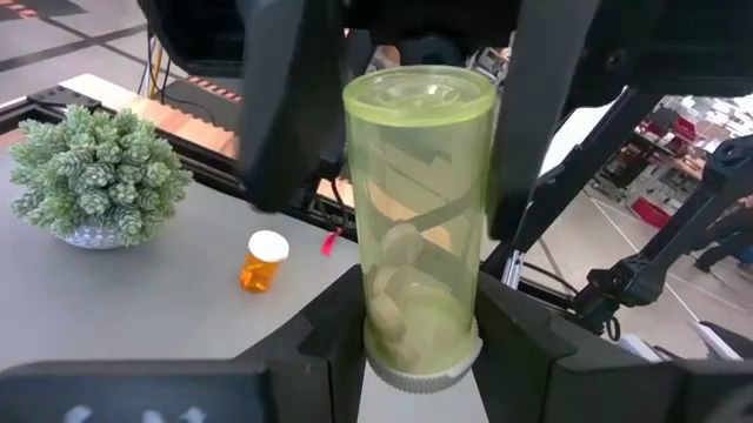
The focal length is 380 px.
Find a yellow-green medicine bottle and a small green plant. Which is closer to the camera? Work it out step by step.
Yellow-green medicine bottle: pixel (419, 212), depth: about 6.5 cm
Small green plant: pixel (101, 176), depth: about 33.0 cm
Depths: 6.5 < 33.0
Closer to the camera: yellow-green medicine bottle
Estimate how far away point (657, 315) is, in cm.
290.1
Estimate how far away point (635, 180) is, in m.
5.044
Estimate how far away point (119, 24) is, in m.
2.762
